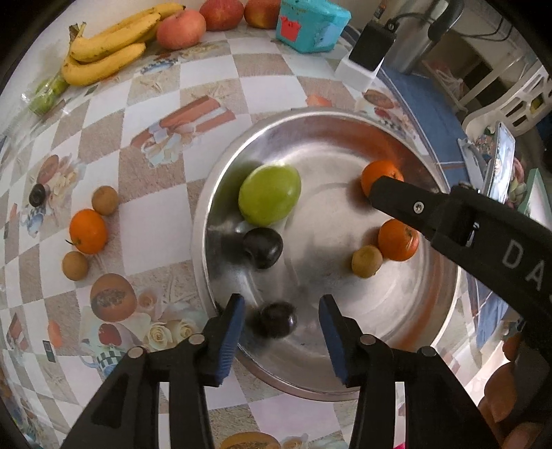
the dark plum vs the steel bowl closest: the dark plum
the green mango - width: 0.037 m
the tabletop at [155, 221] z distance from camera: 0.147 m
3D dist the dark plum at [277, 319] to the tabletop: 0.120 m
